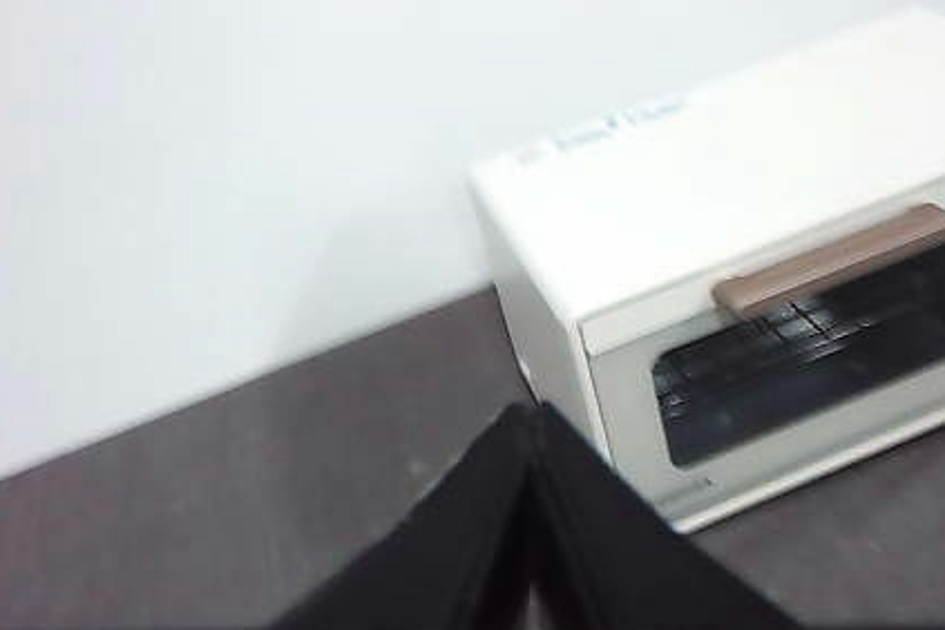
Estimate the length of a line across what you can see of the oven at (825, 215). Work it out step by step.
Actual span ≈ 26.2 cm
Opposite edges: (770, 62), (907, 438)
Apparent span = √((907 − 770)² + (438 − 62)²) = 400 px
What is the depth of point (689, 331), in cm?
54.0
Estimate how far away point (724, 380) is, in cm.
57.0
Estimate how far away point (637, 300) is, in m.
0.520
